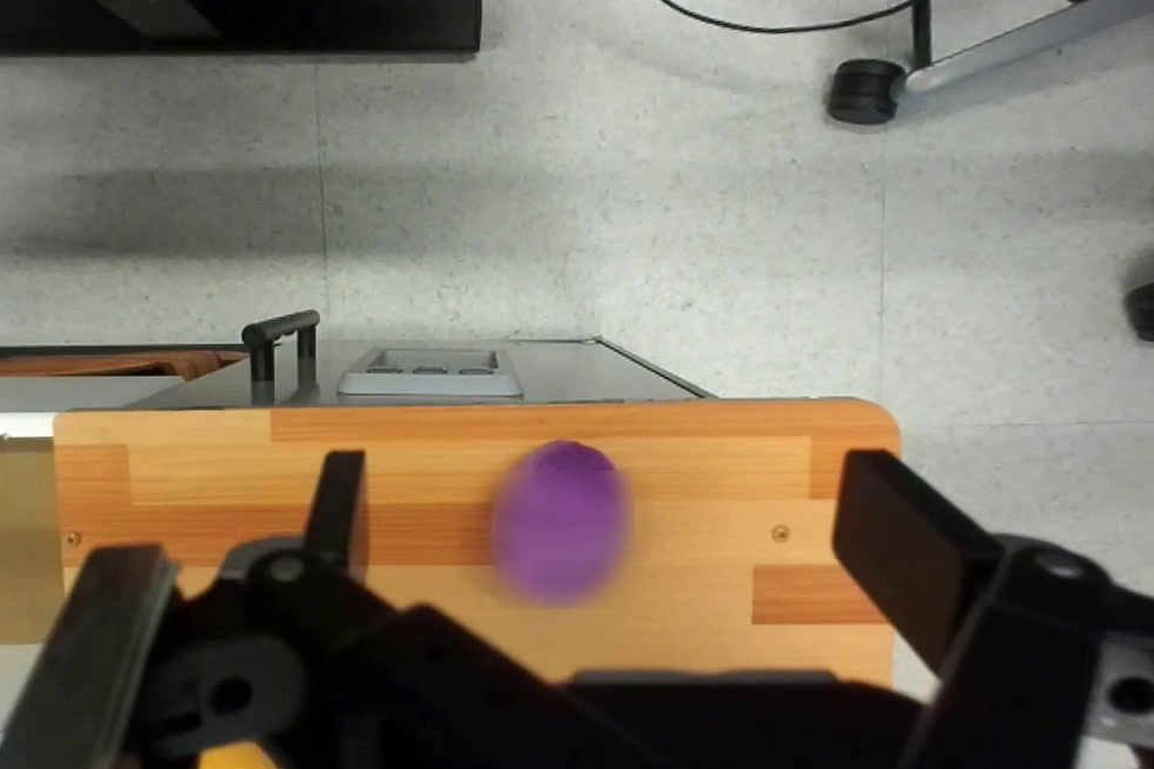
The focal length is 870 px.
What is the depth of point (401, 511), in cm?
41.5
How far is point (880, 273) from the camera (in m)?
0.954
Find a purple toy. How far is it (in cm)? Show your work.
Location: (561, 505)
Edges: (561, 441), (561, 601)
Size in the image = 601 - 441 = 160 px
Physical size: about 7.4 cm
Depth = focal length * physical size / size in the image = 870 * 7.4 / 160 = 40.2 cm
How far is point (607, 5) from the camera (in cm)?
92.9
